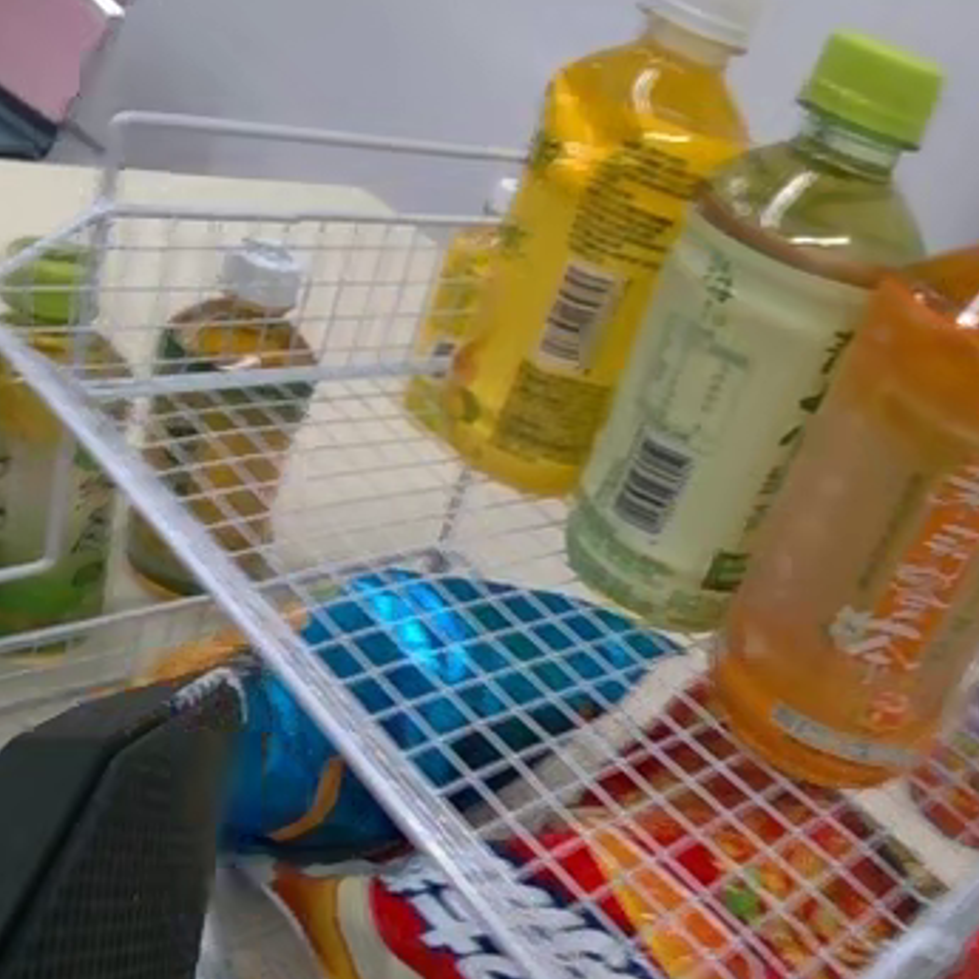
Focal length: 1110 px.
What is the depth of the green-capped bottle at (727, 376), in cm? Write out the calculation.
True span: about 16.1 cm
Edges: (607, 593), (905, 55)
Apparent span = sqrt((905 - 607)^2 + (593 - 55)^2) = 615 px
Depth = focal length * true span / apparent span = 1110 * 16.1 / 615 = 29.1 cm
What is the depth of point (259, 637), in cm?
22.2
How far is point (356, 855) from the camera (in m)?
0.358
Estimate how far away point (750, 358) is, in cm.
28.4
